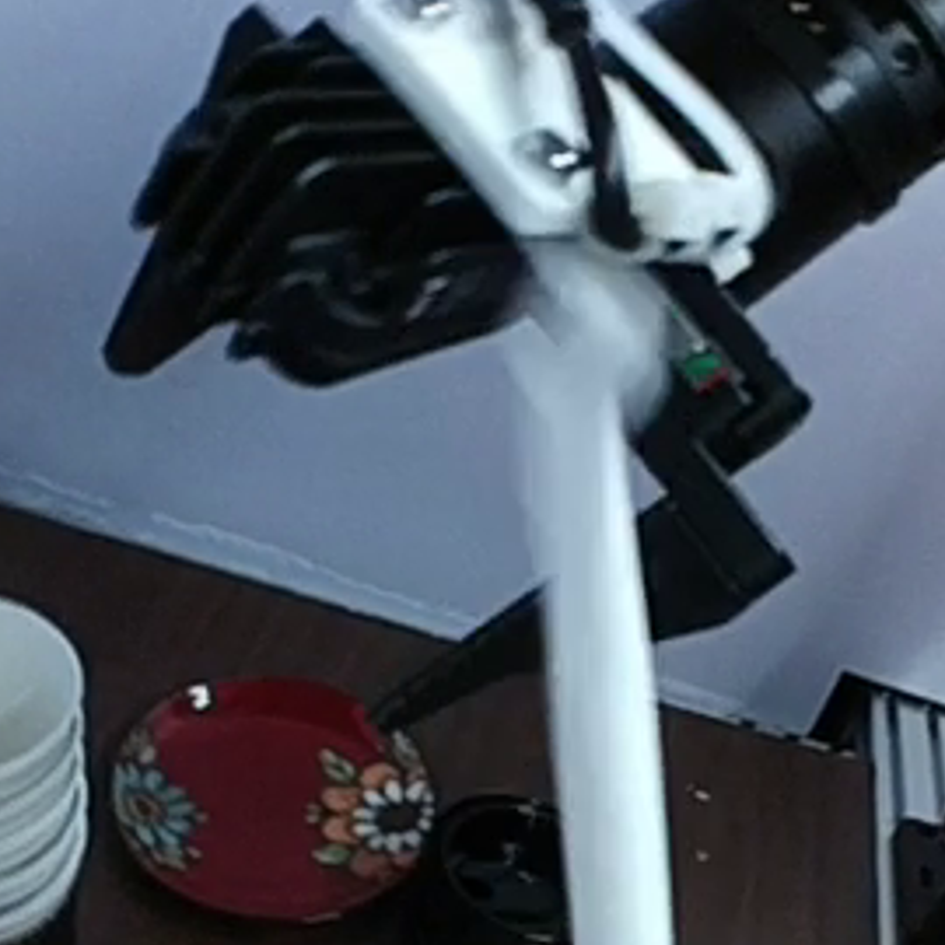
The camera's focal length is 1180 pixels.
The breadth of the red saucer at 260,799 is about 6.1 inches.
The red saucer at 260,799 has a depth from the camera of 21.9 inches.
